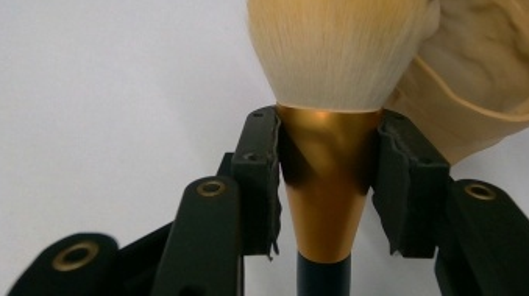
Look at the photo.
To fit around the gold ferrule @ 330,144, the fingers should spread 0.8in.
